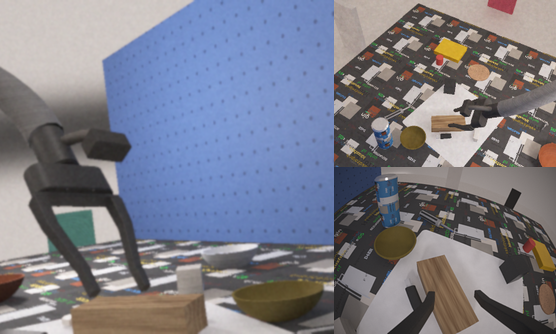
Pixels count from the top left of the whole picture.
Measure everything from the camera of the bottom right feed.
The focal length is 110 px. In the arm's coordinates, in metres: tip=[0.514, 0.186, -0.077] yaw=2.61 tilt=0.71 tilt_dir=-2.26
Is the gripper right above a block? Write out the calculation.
Block: pixel (446, 295)
Where the gripper would land, going straight down: (453, 297)
Offset right in the picture ≈ -0.010 m
Offset up in the picture ≈ 0.002 m
Picture right, in the arm's axes = (cos(yaw), sin(yaw)) = (cos(2.61), sin(2.61)) = (-0.862, 0.507)
Picture up, in the arm's axes = (-sin(yaw), cos(yaw)) = (-0.507, -0.862)
Move = offset right × picture right + offset up × picture up = -0.010 × (-0.862, 0.507) + 0.002 × (-0.507, -0.862) = (0.008, -0.007) m
Target = tip + move = (0.514, 0.186) + (0.008, -0.007) = (0.522, 0.179) m
Length of the move = √(0.008² + (-0.007)²) = 0.011 m
Lined up (within 0.02 m)? 0.011 < 0.02, so yes
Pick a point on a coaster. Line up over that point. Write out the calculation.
Coaster: pixel (546, 299)
Where the gripper would land, going straight down: (453, 297)
Offset right in the picture ≈ 0.283 m
Offset up in the picture ≈ -0.034 m
Picture right, in the arm's axes = (cos(yaw), sin(yaw)) = (cos(2.61), sin(2.61)) = (-0.862, 0.507)
Picture up, in the arm's axes = (-sin(yaw), cos(yaw)) = (-0.507, -0.862)
Move = offset right × picture right + offset up × picture up = 0.283 × (-0.862, 0.507) + (-0.034) × (-0.507, -0.862) = (-0.227, 0.173) m
Target = tip + move = (0.514, 0.186) + (-0.227, 0.173) = (0.287, 0.359) m
Length of the move = √((-0.227)² + 0.173²) = 0.285 m
Lined up to begin with (within 0.02 m)? 0.285 ≥ 0.02, so no
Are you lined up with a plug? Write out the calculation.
Plug: pixel (412, 294)
Where the gripper would land, going straight down: (453, 297)
Offset right in the picture ≈ -0.060 m
Offset up in the picture ≈ 0.006 m
Picture right, in the arm's axes = (cos(yaw), sin(yaw)) = (cos(2.61), sin(2.61)) = (-0.862, 0.507)
Picture up, in the arm's axes = (-sin(yaw), cos(yaw)) = (-0.507, -0.862)
Move = offset right × picture right + offset up × picture up = -0.060 × (-0.862, 0.507) + 0.006 × (-0.507, -0.862) = (0.049, -0.036) m
Target = tip + move = (0.514, 0.186) + (0.049, -0.036) = (0.563, 0.150) m
Length of the move = √(0.049² + (-0.036)²) = 0.061 m
Lined up (within 0.02 m)? 0.061 ≥ 0.02, so no
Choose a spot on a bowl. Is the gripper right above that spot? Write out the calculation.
Bowl: pixel (395, 243)
Where the gripper would land, going straight down: (453, 297)
Offset right in the picture ≈ -0.118 m
Offset up in the picture ≈ 0.117 m
Picture right, in the arm's axes = (cos(yaw), sin(yaw)) = (cos(2.61), sin(2.61)) = (-0.862, 0.507)
Picture up, in the arm's axes = (-sin(yaw), cos(yaw)) = (-0.507, -0.862)
Move = offset right × picture right + offset up × picture up = -0.118 × (-0.862, 0.507) + 0.117 × (-0.507, -0.862) = (0.042, -0.161) m
Target = tip + move = (0.514, 0.186) + (0.042, -0.161) = (0.556, 0.025) m
Length of the move = √(0.042² + (-0.161)²) = 0.166 m
Lined up (within 0.02 m)? 0.166 ≥ 0.02, so no
